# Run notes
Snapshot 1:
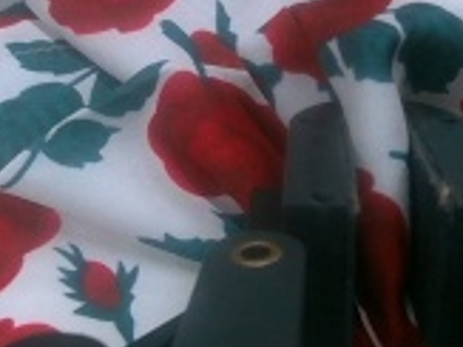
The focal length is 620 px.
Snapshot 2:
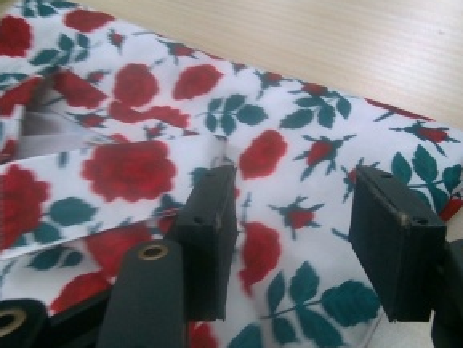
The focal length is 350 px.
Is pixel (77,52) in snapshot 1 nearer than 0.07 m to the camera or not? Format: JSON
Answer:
{"estimate": false}
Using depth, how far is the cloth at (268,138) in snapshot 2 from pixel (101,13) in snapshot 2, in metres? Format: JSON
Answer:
{"estimate_m": 0.172}
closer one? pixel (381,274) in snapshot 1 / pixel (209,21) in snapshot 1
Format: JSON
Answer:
{"estimate": "pixel (381,274) in snapshot 1"}
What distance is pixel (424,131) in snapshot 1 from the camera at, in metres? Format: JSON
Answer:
{"estimate_m": 0.086}
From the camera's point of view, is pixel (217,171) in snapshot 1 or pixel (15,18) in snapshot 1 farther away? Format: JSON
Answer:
{"estimate": "pixel (15,18) in snapshot 1"}
